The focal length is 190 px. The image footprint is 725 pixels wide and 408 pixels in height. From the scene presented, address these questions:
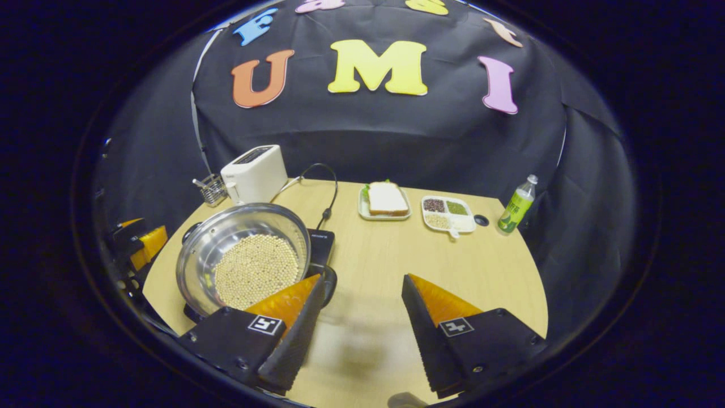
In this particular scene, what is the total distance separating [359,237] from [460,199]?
405mm

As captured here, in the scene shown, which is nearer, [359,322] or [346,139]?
[359,322]

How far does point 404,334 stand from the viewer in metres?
0.244

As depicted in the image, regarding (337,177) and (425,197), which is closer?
(425,197)

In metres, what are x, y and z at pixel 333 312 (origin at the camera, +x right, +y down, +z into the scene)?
(-0.056, 0.218, 0.284)

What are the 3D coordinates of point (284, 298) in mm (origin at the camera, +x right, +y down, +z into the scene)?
(-53, 69, 100)

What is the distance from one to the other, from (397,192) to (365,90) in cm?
44.2

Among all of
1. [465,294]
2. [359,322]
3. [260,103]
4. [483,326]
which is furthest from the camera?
[260,103]

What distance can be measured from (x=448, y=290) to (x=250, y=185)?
1.896 ft

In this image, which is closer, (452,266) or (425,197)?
(452,266)

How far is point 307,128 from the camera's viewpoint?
63.7 cm

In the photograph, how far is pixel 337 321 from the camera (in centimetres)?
26.8

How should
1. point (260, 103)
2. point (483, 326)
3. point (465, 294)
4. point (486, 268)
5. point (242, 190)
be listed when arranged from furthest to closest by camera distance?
point (260, 103), point (242, 190), point (486, 268), point (465, 294), point (483, 326)

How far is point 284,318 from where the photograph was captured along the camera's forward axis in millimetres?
78

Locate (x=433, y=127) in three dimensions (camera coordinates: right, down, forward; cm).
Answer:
(26.5, -34.7, 59.5)

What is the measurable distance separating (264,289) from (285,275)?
0.161 ft

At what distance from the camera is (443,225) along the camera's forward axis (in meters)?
0.462

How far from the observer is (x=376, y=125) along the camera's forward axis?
0.618 m

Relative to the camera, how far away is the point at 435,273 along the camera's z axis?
0.357m

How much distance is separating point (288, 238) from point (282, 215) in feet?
0.164

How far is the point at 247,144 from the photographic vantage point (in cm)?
66.4

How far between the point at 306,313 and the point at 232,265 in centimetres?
28.8

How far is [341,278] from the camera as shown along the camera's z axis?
0.352 meters
